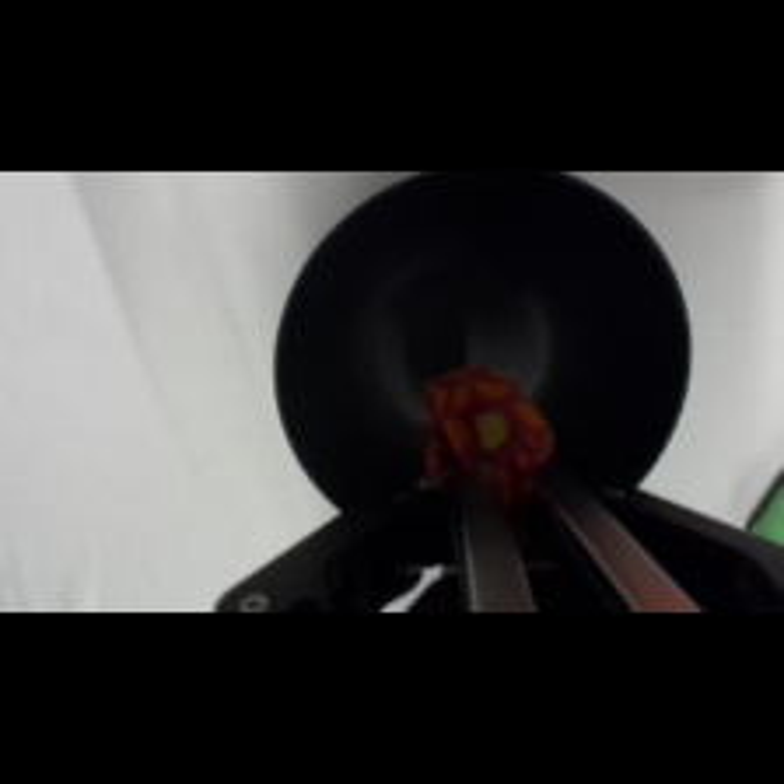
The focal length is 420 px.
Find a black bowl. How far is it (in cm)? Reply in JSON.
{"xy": [351, 386], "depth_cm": 23.0}
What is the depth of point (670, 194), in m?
0.210
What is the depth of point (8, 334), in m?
0.246
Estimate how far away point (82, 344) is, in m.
0.246
